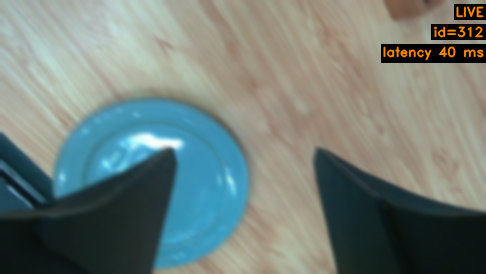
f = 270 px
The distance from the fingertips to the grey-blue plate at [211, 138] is 16.8 cm.
